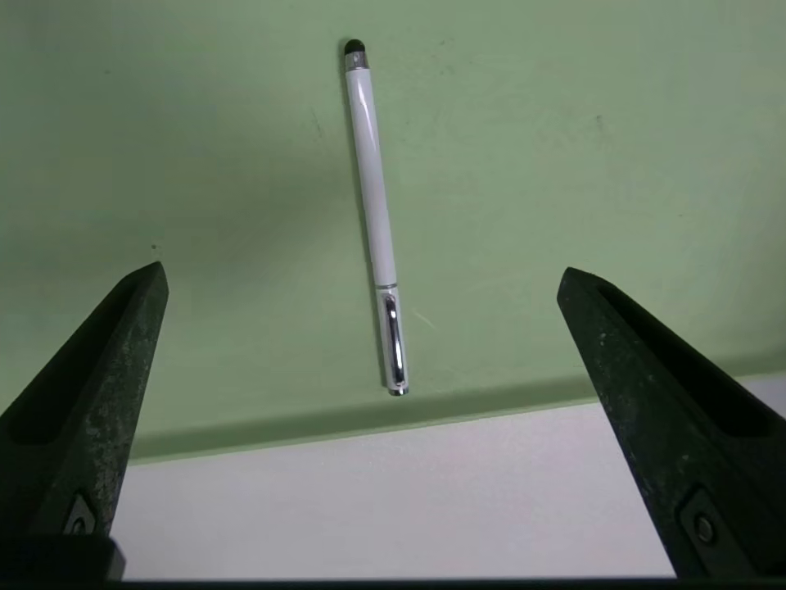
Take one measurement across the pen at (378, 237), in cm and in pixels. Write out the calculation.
True size: about 13.9 cm
Edge pixels: (353, 39), (398, 395)
Apparent size = sqrt((398 - 353)^2 + (395 - 39)^2) = 359 px
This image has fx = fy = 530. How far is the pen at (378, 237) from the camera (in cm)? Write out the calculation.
Distance from the camera = focal length * true size / apparent size = 530 * 13.9 / 359 = 20.5 cm
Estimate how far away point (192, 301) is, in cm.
21.3
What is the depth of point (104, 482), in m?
0.084
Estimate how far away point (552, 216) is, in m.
0.215
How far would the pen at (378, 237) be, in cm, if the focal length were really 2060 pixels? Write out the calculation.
Distance from the camera = focal length * true size / apparent size = 2060 * 13.9 / 359 = 79.8 cm
